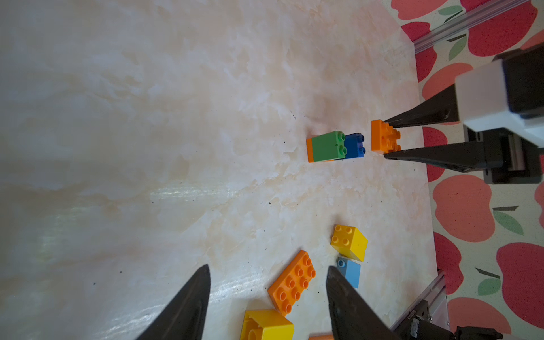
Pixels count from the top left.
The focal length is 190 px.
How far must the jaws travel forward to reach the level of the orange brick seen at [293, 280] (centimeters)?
About 7 cm, forward only.
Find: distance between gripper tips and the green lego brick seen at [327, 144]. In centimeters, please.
Estimated at 18 cm.
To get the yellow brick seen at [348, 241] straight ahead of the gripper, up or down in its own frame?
To aim directly at the yellow brick seen at [348, 241], the end effector must shift, in its own frame, down.
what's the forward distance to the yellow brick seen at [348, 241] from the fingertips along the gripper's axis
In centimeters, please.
Looks like 13 cm.
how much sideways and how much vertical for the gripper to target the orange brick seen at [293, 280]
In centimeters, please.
Move 3 cm to the right and 12 cm down to align with the orange brick seen at [293, 280].
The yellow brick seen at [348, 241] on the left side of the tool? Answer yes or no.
no
